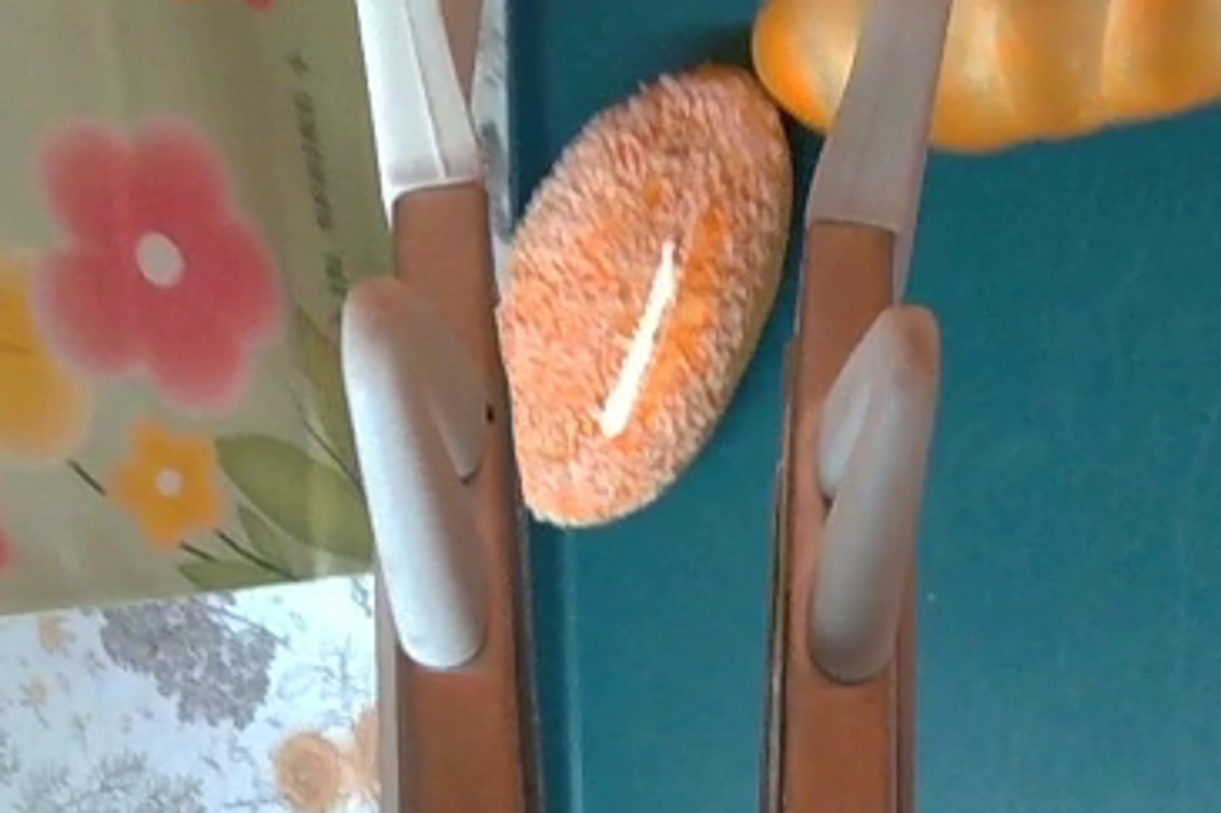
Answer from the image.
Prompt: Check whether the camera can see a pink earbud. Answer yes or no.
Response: No.

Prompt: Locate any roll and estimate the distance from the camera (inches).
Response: <640, 292>, 11 in

